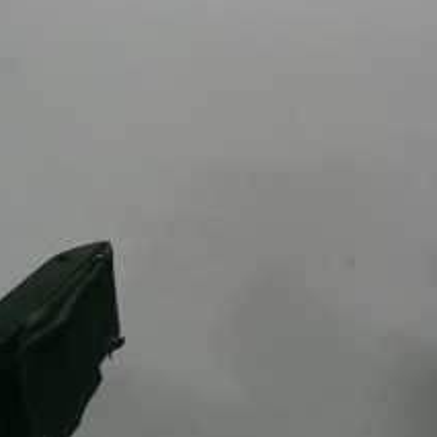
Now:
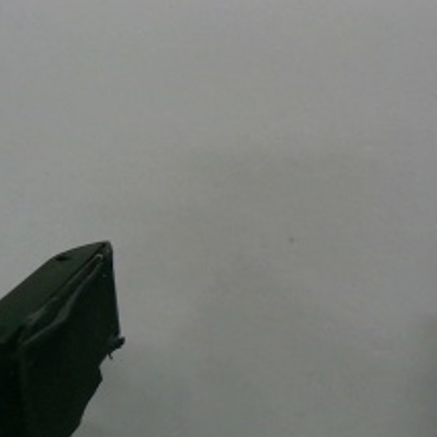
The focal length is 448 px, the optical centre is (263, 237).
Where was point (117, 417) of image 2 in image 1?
[190, 427]
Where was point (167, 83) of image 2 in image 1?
[225, 107]
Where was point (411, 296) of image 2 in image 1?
out of view
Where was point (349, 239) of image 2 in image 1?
[407, 263]
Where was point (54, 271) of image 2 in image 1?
on the gripper
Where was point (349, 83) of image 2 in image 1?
[402, 111]
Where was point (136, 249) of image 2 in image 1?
[202, 266]
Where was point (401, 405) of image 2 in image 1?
out of view
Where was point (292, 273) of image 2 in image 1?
[352, 295]
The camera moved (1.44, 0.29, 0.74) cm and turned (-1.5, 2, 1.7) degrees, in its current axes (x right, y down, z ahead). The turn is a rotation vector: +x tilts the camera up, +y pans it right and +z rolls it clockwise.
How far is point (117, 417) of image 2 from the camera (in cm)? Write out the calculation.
Same point in image 1: (190, 427)
Lens distortion: small
Without the rotation = (190, 427) rotated by (1.5, -2, -1.7) degrees = (180, 417)
Disparity in x = 180 - 117 = 63 px
Pixels from centre = 180 - 263 = -83 px
Depth = (focal length · move right - pixels from centre · move ahead) / disparity = (448 · 1.44 - (-83) · 0.74) / 63 = (645.12 - (-61.42)) / 63 = 706.54 / 63 = 11.2 cm
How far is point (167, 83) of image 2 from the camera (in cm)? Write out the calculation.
Same point in image 1: (225, 107)
Lens distortion: small
Without the rotation = (225, 107) rotated by (1.5, -2, -1.7) degrees = (205, 95)
Disparity in x = 205 - 167 = 38 px
Pixels from centre = 205 - 263 = -58 px
Depth = (focal length · move right - pixels from centre · move ahead) / disparity = (448 · 1.44 - (-58) · 0.74) / 38 = (645.12 - (-42.92)) / 38 = 688.04 / 38 = 18.1 cm
